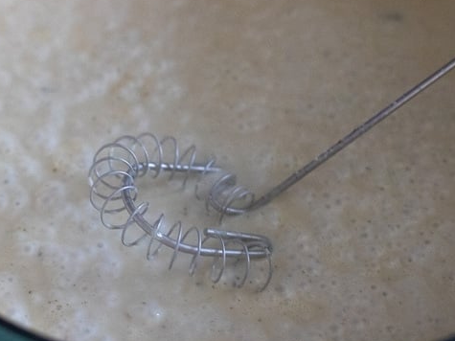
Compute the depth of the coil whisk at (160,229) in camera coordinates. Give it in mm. roughly 453 millimetres
